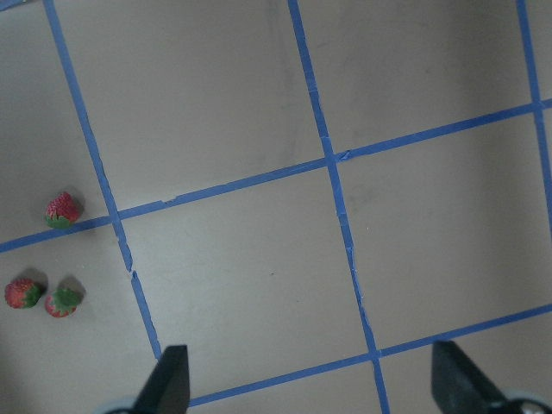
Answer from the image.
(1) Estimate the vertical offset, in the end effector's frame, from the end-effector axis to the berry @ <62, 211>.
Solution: 2.8 centimeters up
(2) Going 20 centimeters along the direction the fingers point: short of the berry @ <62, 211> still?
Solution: yes
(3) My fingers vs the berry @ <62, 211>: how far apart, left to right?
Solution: 23.4 centimeters left
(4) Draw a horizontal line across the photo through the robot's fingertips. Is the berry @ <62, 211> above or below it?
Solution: above
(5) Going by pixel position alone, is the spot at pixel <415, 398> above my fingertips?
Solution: no
